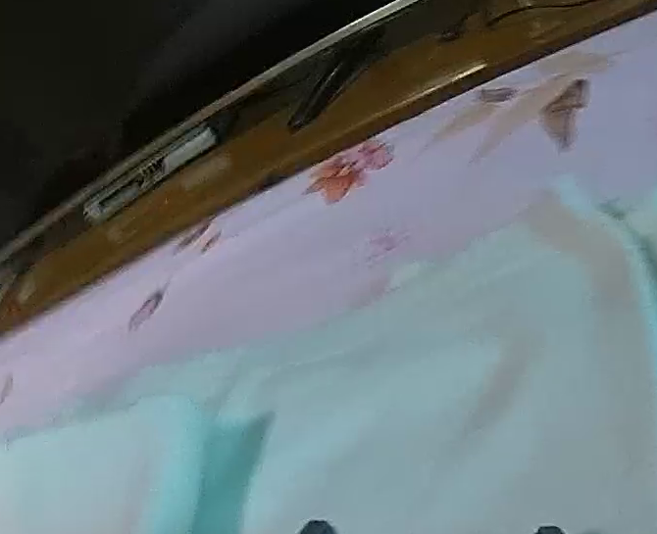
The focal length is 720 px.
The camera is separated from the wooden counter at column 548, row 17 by 73.9 cm.
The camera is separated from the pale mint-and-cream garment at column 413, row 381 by 26.4 cm.
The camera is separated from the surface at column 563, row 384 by 21.7 cm.
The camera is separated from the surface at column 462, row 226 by 33.9 cm.
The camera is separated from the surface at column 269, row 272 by 42.8 cm.
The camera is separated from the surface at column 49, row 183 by 116.0 cm.
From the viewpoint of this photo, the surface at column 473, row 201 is 35.2 cm away.
